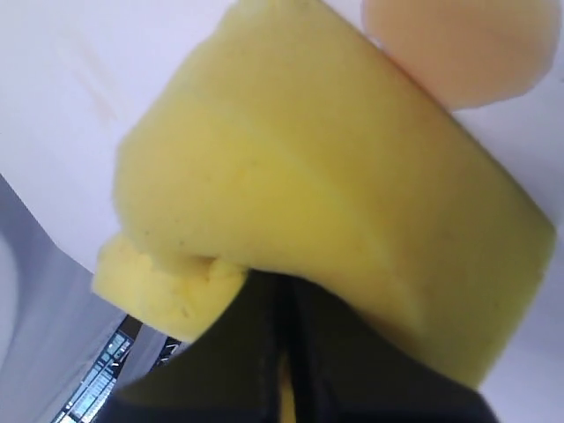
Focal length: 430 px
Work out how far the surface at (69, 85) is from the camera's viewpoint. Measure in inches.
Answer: About 9.9 in
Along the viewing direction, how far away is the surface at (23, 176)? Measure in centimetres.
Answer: About 52.3 cm
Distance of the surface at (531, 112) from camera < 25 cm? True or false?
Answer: True
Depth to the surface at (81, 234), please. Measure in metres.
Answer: About 0.587 m
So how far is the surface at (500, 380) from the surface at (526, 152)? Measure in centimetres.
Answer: About 16.2 cm
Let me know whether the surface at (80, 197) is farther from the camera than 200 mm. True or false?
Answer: True
